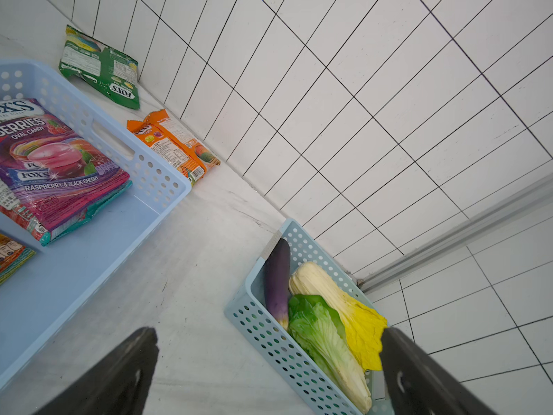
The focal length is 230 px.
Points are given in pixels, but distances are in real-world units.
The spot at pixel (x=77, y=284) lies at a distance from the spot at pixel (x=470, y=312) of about 63 cm.
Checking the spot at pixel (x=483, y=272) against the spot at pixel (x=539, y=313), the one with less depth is the spot at pixel (x=539, y=313).
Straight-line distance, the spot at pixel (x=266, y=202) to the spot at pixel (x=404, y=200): 33 cm.
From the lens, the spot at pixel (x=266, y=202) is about 60 cm away.
